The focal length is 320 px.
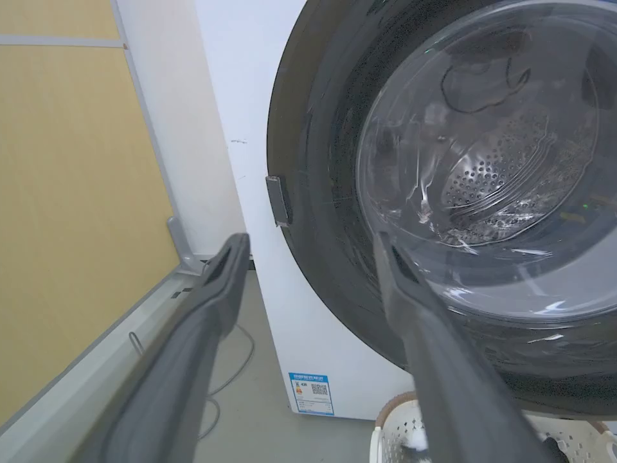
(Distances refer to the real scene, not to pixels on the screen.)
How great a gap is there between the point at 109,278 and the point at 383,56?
90.7 centimetres

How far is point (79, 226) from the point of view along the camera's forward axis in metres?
0.789

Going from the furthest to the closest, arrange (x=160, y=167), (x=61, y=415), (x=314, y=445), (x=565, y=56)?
(x=160, y=167) → (x=61, y=415) → (x=314, y=445) → (x=565, y=56)

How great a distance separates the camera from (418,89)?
33.3 centimetres

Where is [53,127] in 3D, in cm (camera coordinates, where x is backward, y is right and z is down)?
(-71.1, -58.4, -23.8)

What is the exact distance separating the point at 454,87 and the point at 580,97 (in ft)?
0.430

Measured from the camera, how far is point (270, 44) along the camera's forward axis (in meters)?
0.327

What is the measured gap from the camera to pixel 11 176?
2.081 feet

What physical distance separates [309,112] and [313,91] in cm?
2.1

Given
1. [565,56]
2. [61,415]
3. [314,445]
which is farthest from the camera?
[61,415]

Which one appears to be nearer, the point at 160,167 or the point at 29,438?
the point at 29,438

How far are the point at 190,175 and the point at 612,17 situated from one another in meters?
1.044

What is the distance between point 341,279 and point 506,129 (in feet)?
0.867

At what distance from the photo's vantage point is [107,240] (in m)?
0.870

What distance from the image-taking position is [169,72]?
2.971 ft

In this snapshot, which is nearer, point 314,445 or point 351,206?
point 351,206

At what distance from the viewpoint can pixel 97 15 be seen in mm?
793

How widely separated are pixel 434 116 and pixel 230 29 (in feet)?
0.801

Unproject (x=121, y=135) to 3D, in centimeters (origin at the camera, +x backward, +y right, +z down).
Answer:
(-89.3, -53.1, -27.3)

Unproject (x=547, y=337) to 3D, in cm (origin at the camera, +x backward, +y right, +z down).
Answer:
(-36.6, 28.7, 12.8)

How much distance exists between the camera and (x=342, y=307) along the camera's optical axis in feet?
1.392

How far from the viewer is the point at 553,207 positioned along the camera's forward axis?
37.0 cm
